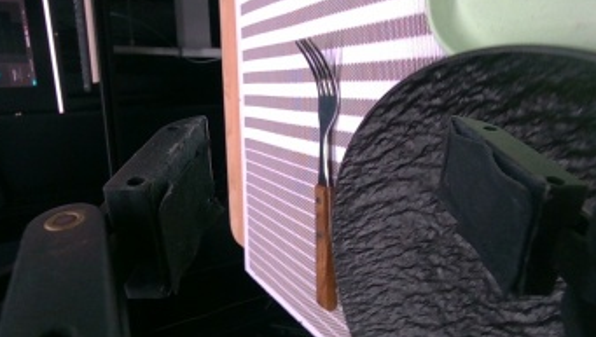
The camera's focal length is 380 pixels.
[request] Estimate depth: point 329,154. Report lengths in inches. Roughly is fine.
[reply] approx. 11 in
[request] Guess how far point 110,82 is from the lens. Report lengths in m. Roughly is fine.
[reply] approx. 1.13 m
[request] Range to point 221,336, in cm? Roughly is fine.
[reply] approx. 129 cm
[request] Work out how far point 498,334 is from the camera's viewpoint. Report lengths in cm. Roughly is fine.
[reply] approx. 16 cm
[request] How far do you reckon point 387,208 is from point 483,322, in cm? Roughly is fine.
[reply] approx. 7 cm
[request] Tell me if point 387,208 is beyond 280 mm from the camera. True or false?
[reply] false
